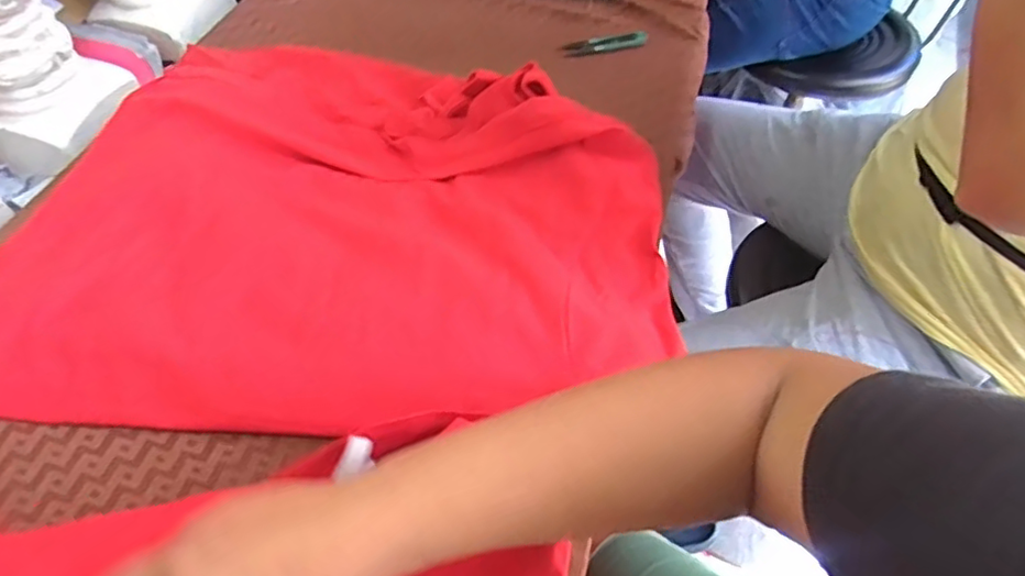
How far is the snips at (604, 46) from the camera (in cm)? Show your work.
Edges: (561, 51), (647, 38)
Actual size ~ 10.2 cm
Apparent size = sqrt((647 - 561)**2 + (51 - 38)**2) = 87 px
Focal length ~ 630 px
Depth = focal length * actual size / apparent size = 630 * 10.2 / 87 = 73.9 cm
